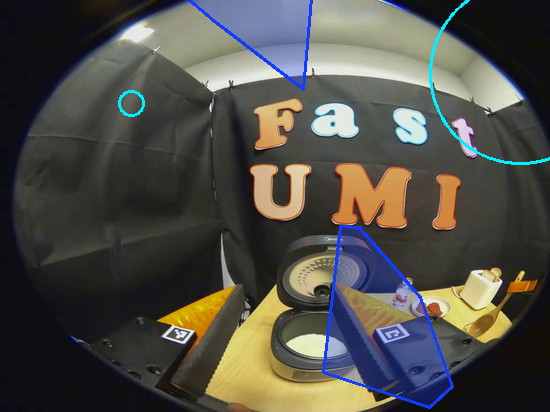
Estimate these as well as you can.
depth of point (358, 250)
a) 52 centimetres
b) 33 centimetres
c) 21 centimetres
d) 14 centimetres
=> b
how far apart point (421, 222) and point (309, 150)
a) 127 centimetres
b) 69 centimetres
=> b
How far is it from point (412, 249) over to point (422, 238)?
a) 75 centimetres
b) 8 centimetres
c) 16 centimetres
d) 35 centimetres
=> b
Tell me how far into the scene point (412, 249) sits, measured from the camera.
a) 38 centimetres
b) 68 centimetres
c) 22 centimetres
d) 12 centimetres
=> b
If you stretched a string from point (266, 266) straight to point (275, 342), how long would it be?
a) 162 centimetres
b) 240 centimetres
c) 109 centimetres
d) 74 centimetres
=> d
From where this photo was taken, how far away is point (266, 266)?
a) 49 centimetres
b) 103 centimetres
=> b
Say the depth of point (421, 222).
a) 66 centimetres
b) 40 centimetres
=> a
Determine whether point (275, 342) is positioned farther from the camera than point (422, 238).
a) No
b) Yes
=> a
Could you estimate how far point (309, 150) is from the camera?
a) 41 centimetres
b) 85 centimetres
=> b
